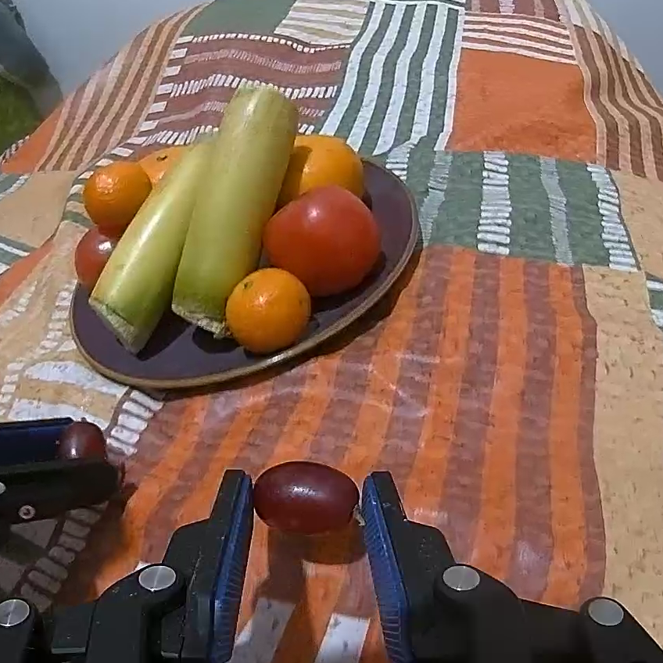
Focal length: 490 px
A list of the two items meant to run from right to left was accidentally written left to right. Which item heads that mistaken list, the red tomato located at (92,252) or the small orange located at (270,306)? the red tomato
Wedging a spacer between the small orange located at (270,306) and the red tomato located at (92,252), should it be placed just right or left of the small orange located at (270,306) in the image? left
